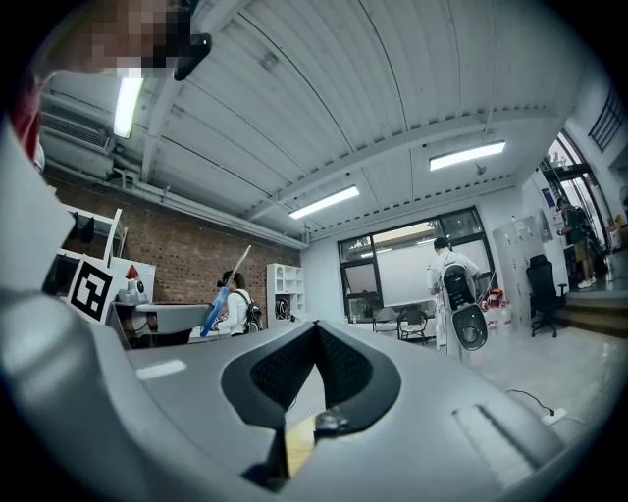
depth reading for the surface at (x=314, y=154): 1.71 meters
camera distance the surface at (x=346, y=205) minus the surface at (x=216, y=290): 0.71 meters
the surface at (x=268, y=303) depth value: 2.93 meters
